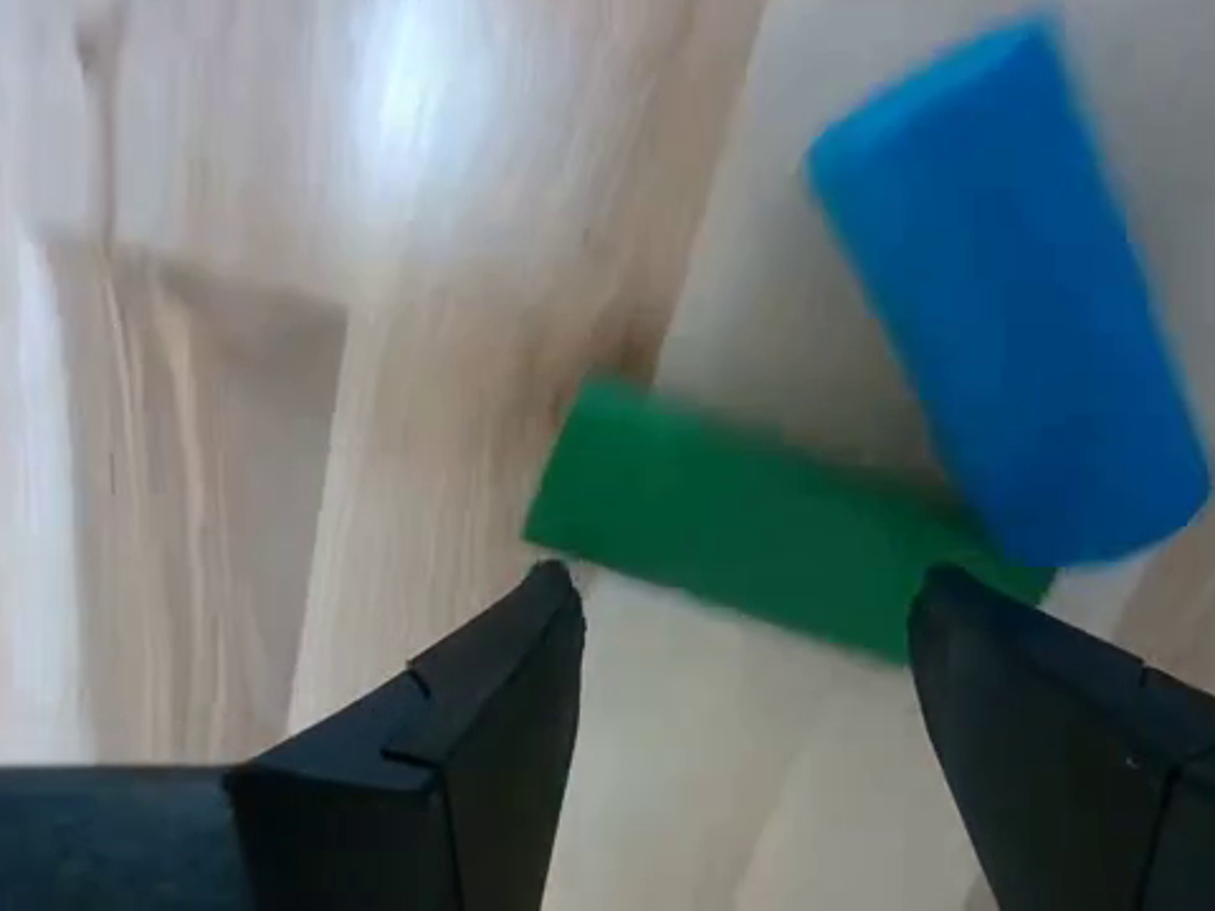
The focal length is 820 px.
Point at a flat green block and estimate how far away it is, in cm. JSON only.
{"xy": [735, 530], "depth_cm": 11.9}
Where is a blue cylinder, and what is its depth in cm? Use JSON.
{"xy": [1011, 289], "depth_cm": 9.3}
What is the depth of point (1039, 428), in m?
0.102
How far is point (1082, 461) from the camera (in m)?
0.102
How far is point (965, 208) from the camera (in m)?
0.090
